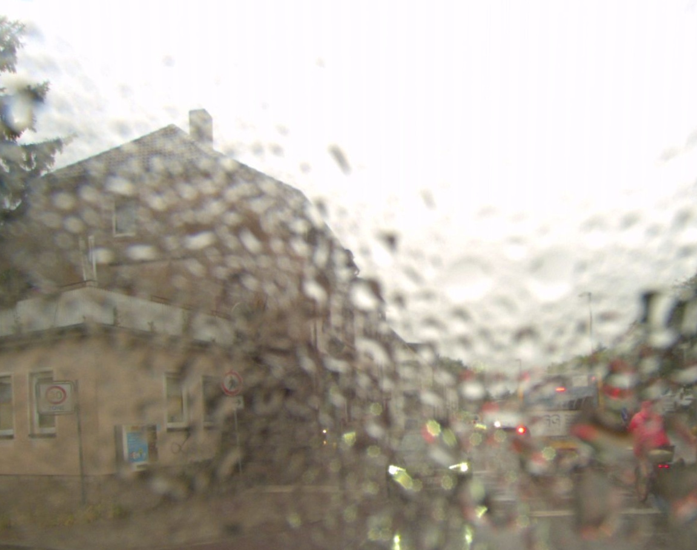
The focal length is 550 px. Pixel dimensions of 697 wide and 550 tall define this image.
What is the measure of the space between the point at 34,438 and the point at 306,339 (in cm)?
742

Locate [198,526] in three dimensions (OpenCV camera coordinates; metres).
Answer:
(-2.89, 4.77, 9.99)

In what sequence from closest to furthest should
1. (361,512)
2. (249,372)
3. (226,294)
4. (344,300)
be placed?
(361,512), (249,372), (226,294), (344,300)

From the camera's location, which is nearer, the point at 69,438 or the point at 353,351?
the point at 69,438

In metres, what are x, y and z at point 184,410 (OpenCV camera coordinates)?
(-4.12, 3.40, 13.80)

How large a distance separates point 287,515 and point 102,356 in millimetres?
5132

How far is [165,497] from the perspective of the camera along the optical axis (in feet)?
40.7

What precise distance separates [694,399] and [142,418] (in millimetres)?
13066

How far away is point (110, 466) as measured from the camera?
11311 millimetres

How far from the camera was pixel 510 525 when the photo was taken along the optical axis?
917 centimetres

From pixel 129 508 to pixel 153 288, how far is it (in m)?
8.11

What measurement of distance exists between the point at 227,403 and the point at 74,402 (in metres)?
3.34

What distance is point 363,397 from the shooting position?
2339 centimetres

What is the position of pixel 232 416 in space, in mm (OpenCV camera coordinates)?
(-3268, 3953, 15317)

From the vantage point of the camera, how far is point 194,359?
46.8ft

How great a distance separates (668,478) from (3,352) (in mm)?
13708

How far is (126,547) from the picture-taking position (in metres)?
8.96

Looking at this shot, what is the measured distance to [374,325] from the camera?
2771cm

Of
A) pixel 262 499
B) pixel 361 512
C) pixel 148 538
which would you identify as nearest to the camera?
pixel 148 538

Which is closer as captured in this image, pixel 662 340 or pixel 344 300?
pixel 662 340

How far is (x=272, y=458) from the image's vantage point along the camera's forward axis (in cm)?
1385

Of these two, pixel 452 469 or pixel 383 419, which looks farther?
pixel 383 419

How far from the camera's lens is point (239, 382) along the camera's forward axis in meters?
13.6
